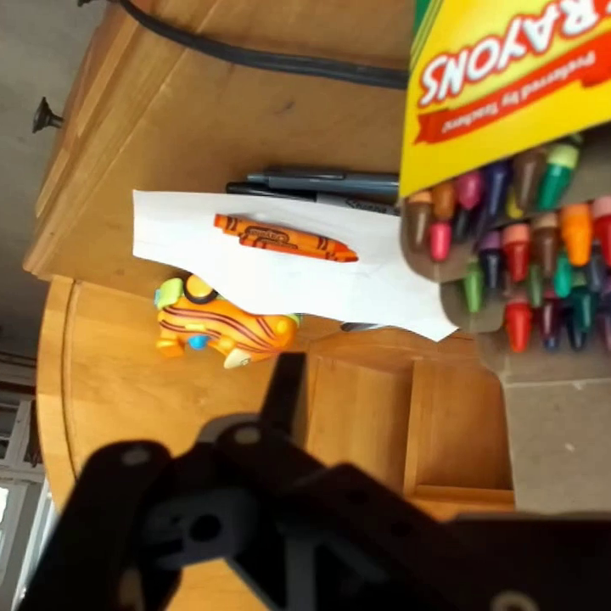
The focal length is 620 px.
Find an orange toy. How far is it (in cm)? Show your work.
Position in the image: (222, 326)
Edges: (156, 309), (293, 340)
Apparent size = √((293 - 156)² + (340 - 309)²) = 140 px
Physical size ≈ 11.5 cm
Depth = focal length · physical size / apparent size = 620 · 11.5 / 140 = 50.9 cm
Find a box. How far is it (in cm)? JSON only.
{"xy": [529, 94], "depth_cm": 14.4}
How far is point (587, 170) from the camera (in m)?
0.14
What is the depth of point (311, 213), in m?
0.34
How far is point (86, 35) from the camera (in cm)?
140.1
